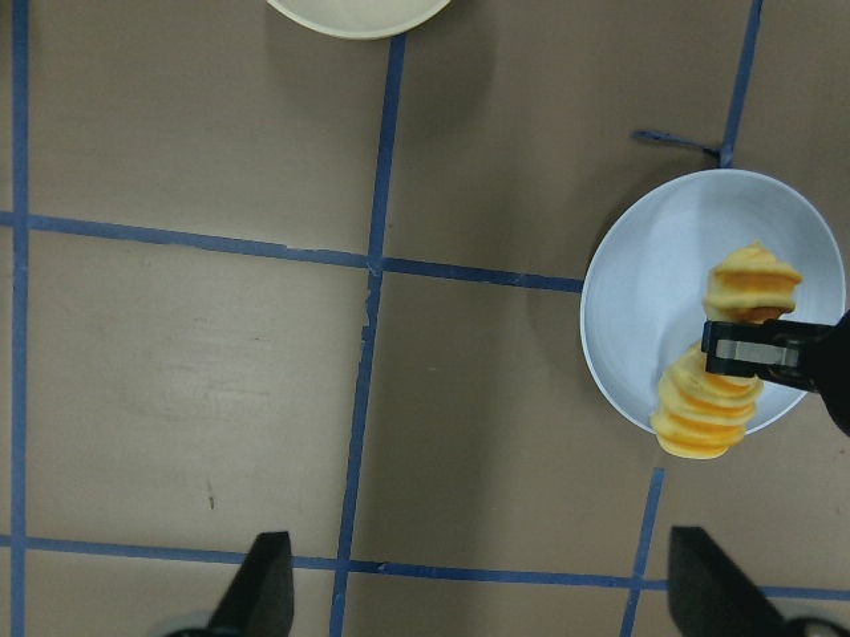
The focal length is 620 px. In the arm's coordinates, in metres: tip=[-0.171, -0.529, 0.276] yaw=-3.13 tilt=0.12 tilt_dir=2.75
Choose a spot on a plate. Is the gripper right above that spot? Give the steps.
Plate: pixel (656, 255)
Going straight down, the gripper lands at: (403, 335)
Gap right in the picture ~ 0.189 m
Gap up in the picture ~ 0.054 m
Picture right, in the arm's axes = (cos(yaw), sin(yaw)) = (cos(-3.13), sin(-3.13)) = (-1.000, -0.012)
Picture up, in the arm's axes = (-sin(yaw), cos(yaw)) = (0.012, -1.000)
Move = gap right * picture right + gap up * picture up = 0.189 * (-1.000, -0.012) + 0.054 * (0.012, -1.000) = (-0.188, -0.056) m
Target = tip + move = (-0.171, -0.529) + (-0.188, -0.056) = (-0.359, -0.585) m
Length of the move = sqrt((-0.188)**2 + (-0.056)**2) = 0.196 m
Lined up (within 0.02 m)? 0.196 >= 0.02, so no
